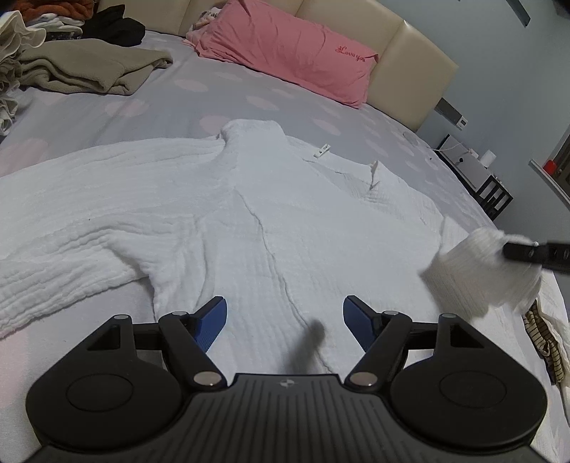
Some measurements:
The white crinkled-cotton garment seen at (x=249, y=221) or the point at (x=431, y=239), farther from camera?
point at (x=431, y=239)
